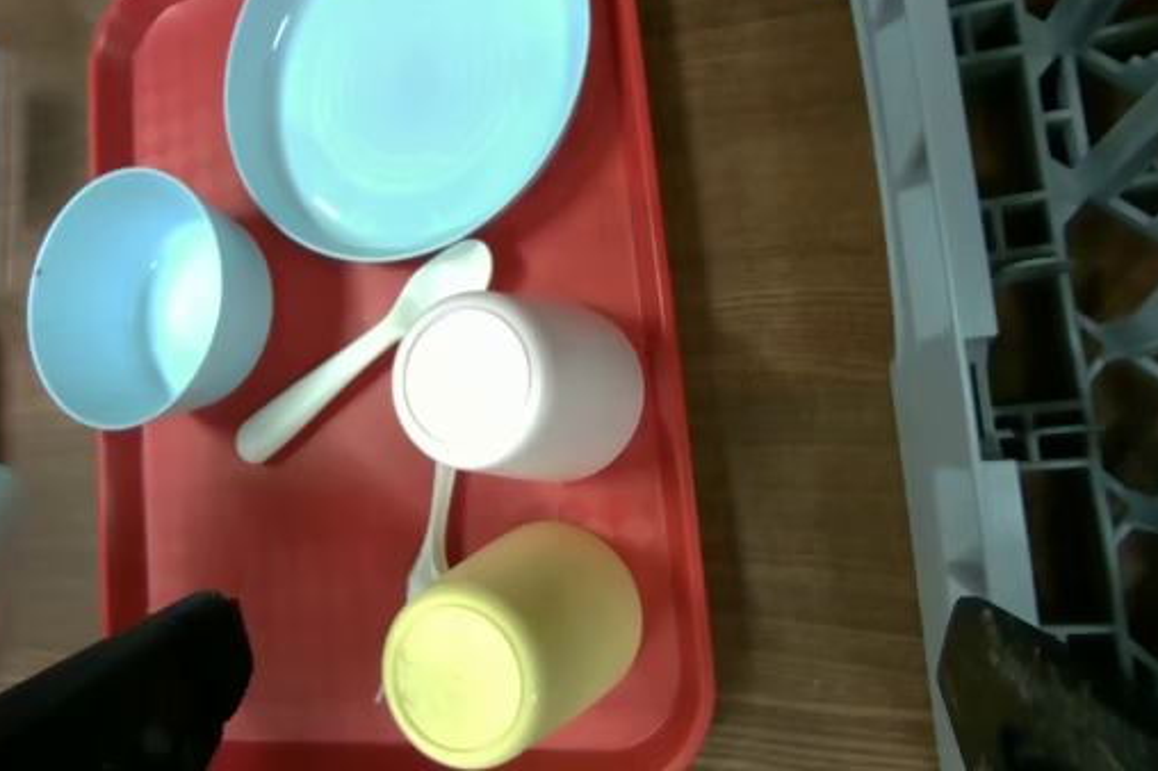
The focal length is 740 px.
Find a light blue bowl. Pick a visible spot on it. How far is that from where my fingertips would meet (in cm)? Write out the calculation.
Where the fingertips would meet: at (586, 630), depth ≈ 9.5 cm
Light blue bowl: at (151, 279), depth ≈ 37.8 cm
Ahead = object depth − fingertip depth = 37.8 − 9.5 = 28.3 cm
Right of the fingertips ≈ -22.5 cm
Down from the fingertips ≈ -7.5 cm
Distance = √(ahead² + right² + down²) = √(28.3² + (-22.5)² + (-7.5)²) = 36.9 cm
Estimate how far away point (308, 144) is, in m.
0.356
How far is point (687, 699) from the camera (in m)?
0.279
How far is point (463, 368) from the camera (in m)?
0.231
